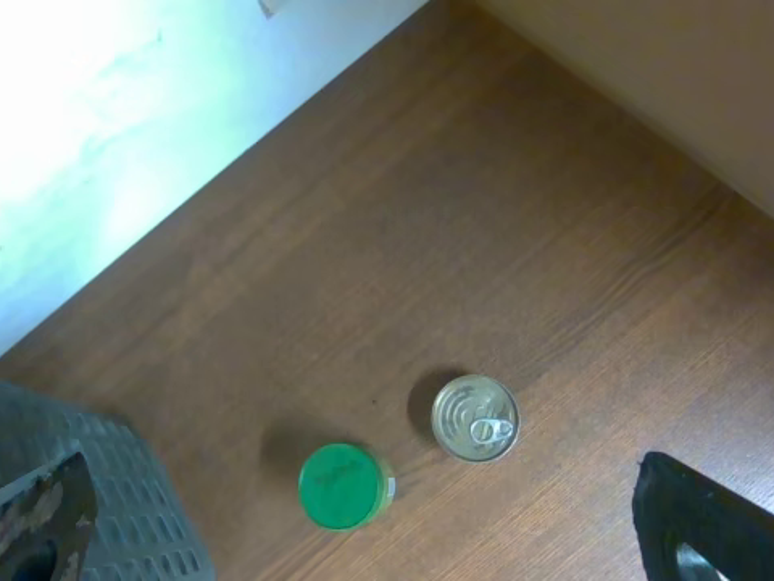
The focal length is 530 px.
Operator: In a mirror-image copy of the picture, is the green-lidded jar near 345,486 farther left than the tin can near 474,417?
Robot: No.
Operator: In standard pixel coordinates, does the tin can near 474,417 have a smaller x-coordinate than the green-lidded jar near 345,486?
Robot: No.
